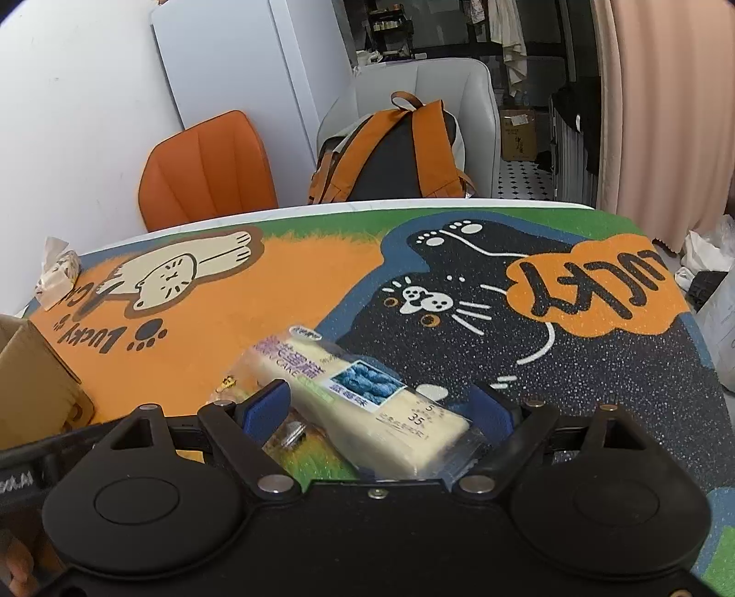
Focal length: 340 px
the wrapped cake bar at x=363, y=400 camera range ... 148 mm.
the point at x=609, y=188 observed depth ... 1134 mm.
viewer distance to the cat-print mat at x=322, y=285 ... 279 mm.
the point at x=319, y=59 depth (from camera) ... 902 mm.
